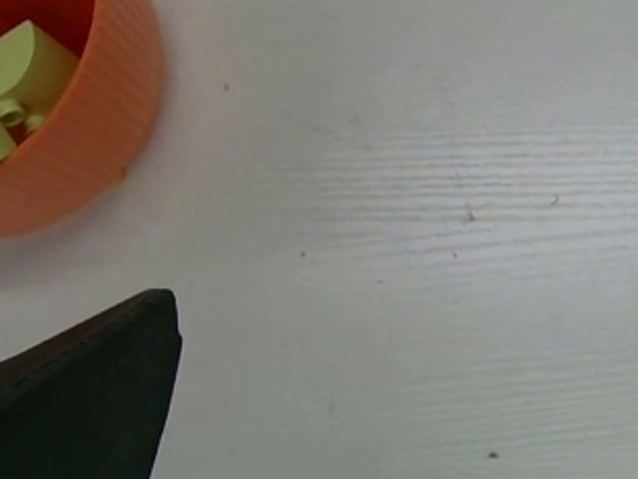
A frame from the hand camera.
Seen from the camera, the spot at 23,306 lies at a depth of 0.368 m.
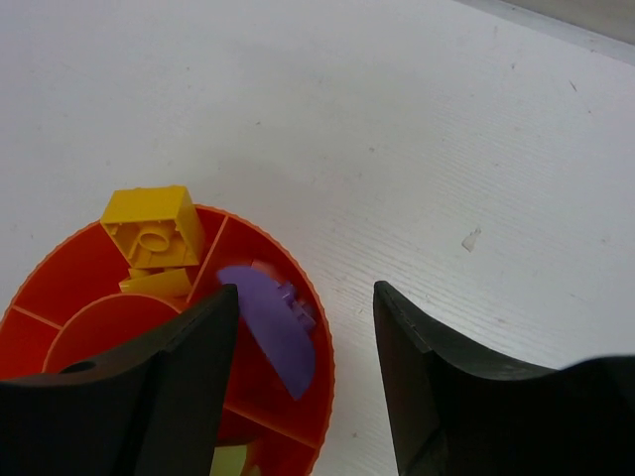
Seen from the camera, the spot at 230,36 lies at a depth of 0.310 m.
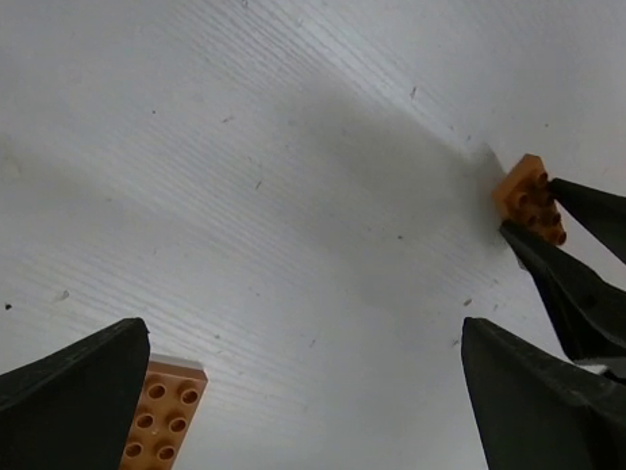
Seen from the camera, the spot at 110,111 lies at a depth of 0.207 m.
